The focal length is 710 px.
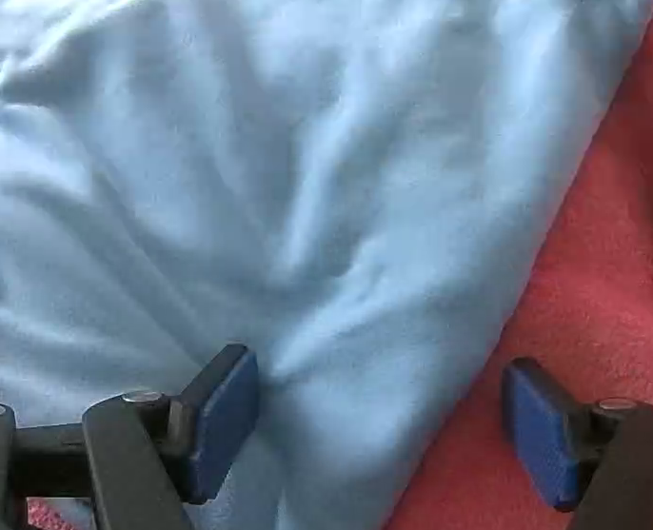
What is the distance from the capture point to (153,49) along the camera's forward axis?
0.199 meters

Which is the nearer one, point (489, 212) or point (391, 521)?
point (391, 521)

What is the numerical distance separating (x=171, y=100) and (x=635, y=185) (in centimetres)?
12.6

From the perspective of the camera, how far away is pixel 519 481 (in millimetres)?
135

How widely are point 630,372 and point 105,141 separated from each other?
5.67 inches

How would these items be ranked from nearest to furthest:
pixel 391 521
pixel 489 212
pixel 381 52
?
pixel 391 521 < pixel 489 212 < pixel 381 52

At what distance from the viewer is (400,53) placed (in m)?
0.187

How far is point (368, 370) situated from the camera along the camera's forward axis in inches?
5.70

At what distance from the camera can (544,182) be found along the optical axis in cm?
16.3

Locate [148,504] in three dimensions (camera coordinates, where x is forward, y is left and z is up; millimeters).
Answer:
(78, 21, -28)

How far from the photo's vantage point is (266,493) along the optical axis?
13.3 cm

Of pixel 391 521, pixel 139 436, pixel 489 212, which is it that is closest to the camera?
pixel 139 436

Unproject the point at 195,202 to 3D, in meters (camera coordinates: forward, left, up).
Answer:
(0.171, 0.032, 0.015)

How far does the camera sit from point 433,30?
0.190 m

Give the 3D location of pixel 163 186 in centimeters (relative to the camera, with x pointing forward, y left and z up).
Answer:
(17.4, 4.1, 1.9)

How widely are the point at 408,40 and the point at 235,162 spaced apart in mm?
60

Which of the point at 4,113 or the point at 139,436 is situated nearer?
the point at 139,436

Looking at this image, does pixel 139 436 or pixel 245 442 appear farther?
pixel 245 442

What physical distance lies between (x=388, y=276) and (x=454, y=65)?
6.6 centimetres

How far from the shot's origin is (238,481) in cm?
13.4

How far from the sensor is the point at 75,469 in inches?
3.71

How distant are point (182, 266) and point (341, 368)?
0.045 meters

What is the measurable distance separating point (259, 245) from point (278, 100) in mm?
44
